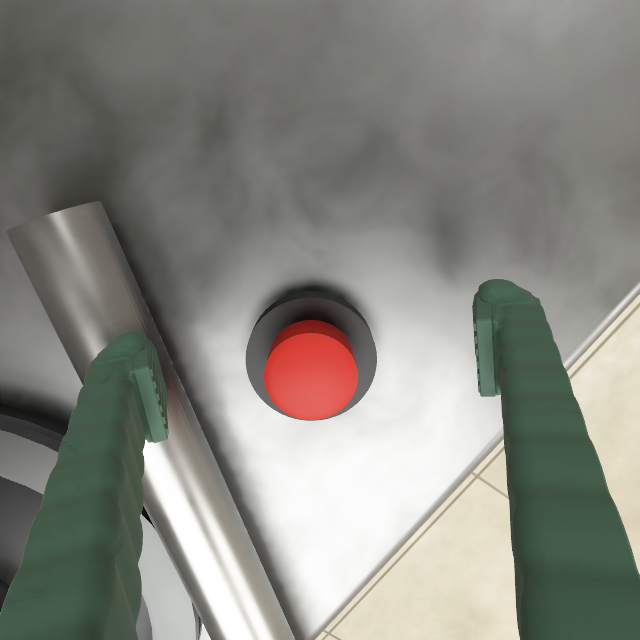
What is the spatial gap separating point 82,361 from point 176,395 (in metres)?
0.048

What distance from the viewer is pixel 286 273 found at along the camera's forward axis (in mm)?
271

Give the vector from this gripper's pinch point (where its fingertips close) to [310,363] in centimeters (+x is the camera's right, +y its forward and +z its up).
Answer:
(-0.3, 1.1, -0.9)

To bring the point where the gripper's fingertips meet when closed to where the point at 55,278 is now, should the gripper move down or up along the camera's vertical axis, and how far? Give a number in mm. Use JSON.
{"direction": "up", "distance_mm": 31}

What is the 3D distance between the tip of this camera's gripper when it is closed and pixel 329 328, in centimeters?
2.4

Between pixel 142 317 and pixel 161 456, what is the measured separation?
0.231 ft

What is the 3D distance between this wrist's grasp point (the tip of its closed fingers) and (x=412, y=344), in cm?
7.3

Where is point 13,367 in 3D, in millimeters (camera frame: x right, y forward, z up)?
(-173, 285, -27)

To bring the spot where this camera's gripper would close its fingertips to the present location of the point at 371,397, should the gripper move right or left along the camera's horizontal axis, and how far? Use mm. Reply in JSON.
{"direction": "right", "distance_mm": 31}

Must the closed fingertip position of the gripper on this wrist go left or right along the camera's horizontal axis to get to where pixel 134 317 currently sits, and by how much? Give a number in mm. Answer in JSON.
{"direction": "left", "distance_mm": 88}

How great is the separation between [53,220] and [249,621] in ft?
0.777

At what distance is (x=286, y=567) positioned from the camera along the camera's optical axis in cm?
32.5

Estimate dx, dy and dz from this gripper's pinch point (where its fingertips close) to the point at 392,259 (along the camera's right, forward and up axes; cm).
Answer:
(4.0, 3.6, 4.5)

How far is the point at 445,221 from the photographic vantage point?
26.4 centimetres

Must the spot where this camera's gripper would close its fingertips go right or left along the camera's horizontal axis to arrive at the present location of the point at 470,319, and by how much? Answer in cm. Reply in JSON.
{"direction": "right", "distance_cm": 8.5}

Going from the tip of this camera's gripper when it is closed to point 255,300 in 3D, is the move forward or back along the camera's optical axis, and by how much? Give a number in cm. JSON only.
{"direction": "forward", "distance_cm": 4.2}

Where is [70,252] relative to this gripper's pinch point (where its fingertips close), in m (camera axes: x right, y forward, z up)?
(-0.110, -0.008, 0.043)

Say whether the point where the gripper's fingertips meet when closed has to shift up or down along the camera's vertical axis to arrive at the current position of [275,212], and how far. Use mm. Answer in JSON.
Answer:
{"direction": "up", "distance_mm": 68}

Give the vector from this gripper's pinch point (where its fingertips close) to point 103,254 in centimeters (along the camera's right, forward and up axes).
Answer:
(-9.9, 0.2, 4.3)

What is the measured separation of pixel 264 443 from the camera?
0.300 m
